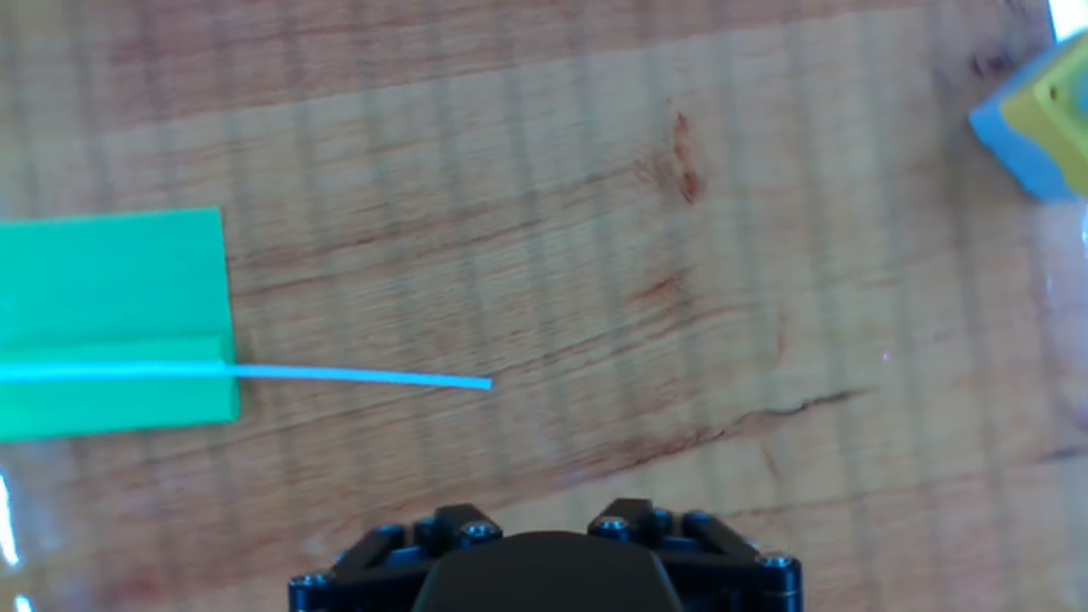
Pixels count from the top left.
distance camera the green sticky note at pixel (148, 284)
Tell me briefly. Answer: Looks like 44.4 cm.
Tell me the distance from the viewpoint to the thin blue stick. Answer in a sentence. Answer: It's about 44.2 cm away.
